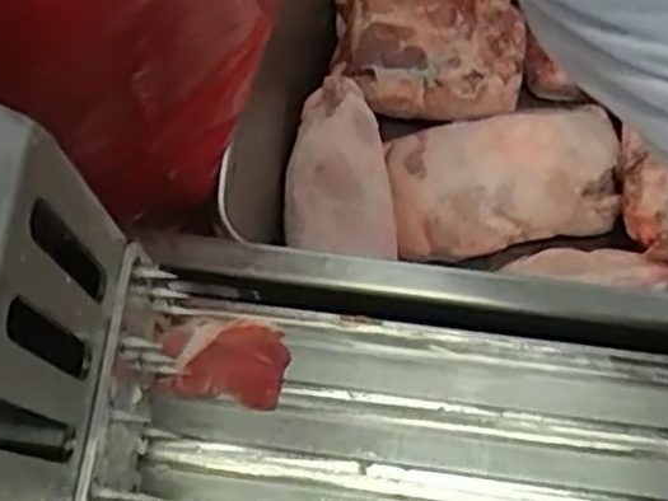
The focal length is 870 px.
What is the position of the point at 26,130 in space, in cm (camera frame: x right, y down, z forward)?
(-10.2, -4.0, 28.7)

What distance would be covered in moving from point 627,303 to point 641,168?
678 millimetres

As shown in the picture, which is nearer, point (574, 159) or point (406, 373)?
point (406, 373)

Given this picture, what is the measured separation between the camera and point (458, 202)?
1.250 m

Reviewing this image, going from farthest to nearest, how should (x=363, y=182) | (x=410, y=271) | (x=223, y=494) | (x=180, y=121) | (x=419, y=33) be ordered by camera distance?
(x=419, y=33) > (x=363, y=182) > (x=180, y=121) > (x=410, y=271) > (x=223, y=494)

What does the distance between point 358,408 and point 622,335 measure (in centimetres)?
17.0

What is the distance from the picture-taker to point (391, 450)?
51.1 cm

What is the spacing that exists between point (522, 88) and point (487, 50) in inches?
3.84

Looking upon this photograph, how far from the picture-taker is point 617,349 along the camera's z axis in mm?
527

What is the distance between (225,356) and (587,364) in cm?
21.6

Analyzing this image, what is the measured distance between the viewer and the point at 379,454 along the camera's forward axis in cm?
51.0

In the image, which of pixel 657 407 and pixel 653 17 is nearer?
pixel 653 17

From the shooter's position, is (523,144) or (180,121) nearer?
(180,121)

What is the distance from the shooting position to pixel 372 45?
131.8 centimetres

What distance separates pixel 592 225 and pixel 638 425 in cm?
78.3

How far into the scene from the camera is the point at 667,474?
51.0 cm

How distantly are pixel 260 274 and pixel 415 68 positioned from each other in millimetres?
816

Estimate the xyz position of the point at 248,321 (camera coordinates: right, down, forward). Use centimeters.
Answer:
(-5.2, 4.3, 52.8)

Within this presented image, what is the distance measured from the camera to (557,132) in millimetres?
1249

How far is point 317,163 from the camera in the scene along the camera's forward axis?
45.55 inches

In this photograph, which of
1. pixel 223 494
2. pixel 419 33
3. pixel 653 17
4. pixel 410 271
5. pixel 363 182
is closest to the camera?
pixel 653 17

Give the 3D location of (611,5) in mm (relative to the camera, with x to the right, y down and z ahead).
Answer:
(77, -68, 247)

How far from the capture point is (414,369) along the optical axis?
524 mm
